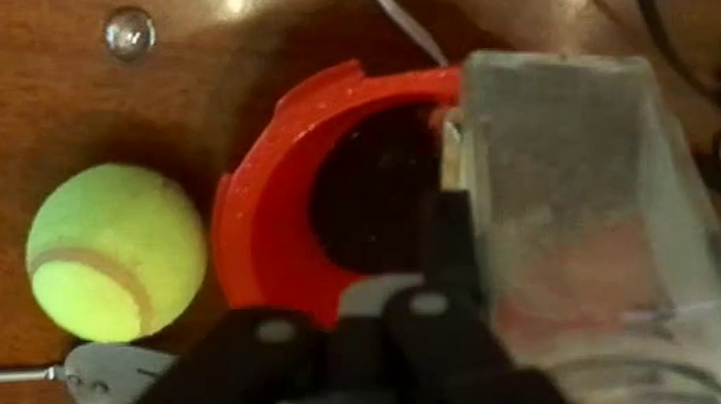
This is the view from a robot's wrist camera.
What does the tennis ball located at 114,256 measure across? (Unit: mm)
62 mm
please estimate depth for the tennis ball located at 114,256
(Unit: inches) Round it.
13 in
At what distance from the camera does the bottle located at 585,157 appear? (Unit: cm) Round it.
18 cm
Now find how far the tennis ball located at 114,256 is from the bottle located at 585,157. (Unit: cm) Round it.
21 cm
